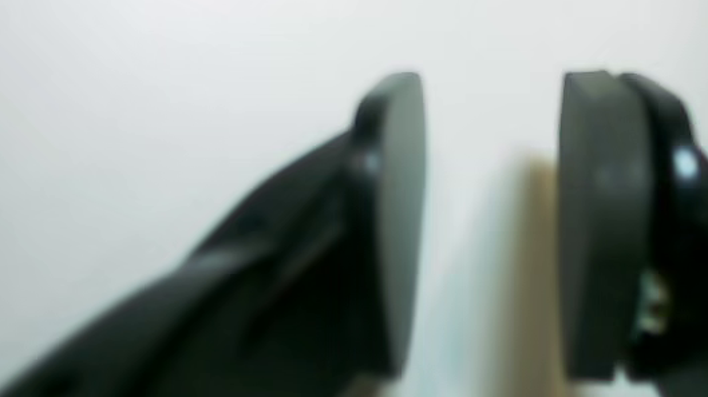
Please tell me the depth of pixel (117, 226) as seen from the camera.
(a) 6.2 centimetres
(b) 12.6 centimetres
b
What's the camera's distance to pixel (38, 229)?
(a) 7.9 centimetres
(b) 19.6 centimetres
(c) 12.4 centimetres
c
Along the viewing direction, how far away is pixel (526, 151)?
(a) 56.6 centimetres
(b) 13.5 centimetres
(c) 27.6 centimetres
b
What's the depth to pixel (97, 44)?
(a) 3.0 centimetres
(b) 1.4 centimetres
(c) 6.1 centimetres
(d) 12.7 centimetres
d
